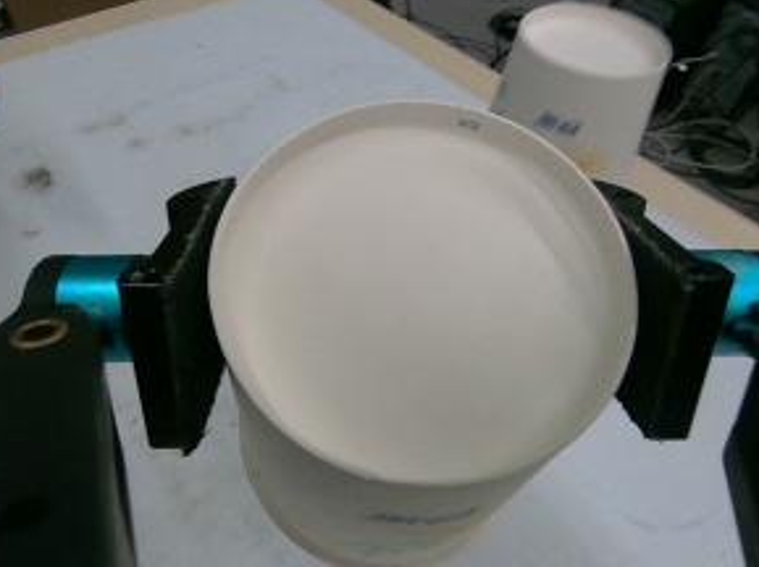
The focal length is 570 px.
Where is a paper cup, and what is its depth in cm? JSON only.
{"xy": [589, 61], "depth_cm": 20.2}
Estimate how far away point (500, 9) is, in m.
2.071
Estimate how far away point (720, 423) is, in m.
0.299
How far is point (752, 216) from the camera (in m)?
1.336
